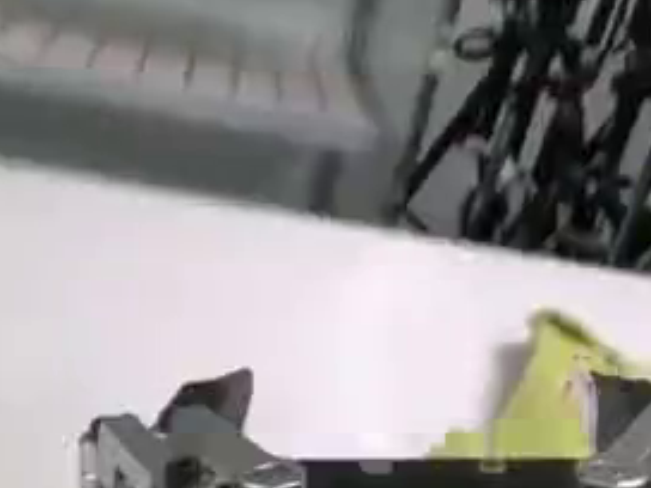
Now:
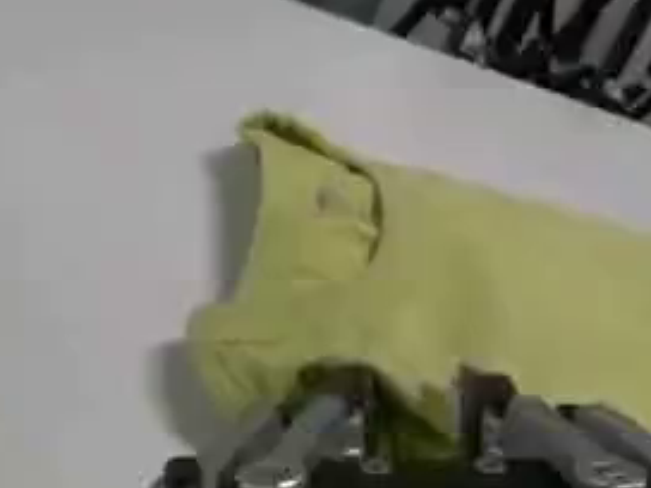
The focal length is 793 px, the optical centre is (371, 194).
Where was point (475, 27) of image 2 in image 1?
[507, 163]
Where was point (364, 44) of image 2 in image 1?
[432, 265]
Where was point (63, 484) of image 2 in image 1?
out of view
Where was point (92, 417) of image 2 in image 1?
out of view
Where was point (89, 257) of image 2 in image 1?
out of view
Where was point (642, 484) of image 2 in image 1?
on the gripper
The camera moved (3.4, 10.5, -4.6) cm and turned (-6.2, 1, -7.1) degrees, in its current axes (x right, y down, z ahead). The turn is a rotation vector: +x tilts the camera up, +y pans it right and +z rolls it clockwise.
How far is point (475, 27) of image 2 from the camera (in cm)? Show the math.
Match in image 1: (507, 163)
Lens distortion: small
With the camera's turn undone = (507, 163) rotated by (6.2, -1, 7.1) degrees = (502, 93)
Shift in y = 93 - 27 = 66 px
Pixels from centre = 93 - 194 = -101 px
Depth = (focal length · move down - pixels from centre · move ahead) / shift = (793 · 10.5 - (-101) · (-4.6)) / 66 = (8326.5 - 464.6) / 66 = 7861.9 / 66 = 119.1 cm
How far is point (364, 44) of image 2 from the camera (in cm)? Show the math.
Match in image 1: (432, 265)
Lens distortion: small
With the camera's turn undone = (432, 265) rotated by (6.2, -1, 7.1) degrees = (414, 185)
Shift in y = 185 - 44 = 141 px
Pixels from centre = 185 - 194 = -9 px
Depth = (focal length · move down - pixels from centre · move ahead) / shift = (793 · 10.5 - (-9) · (-4.6)) / 141 = (8326.5 - 41.4) / 141 = 8285.1 / 141 = 58.8 cm
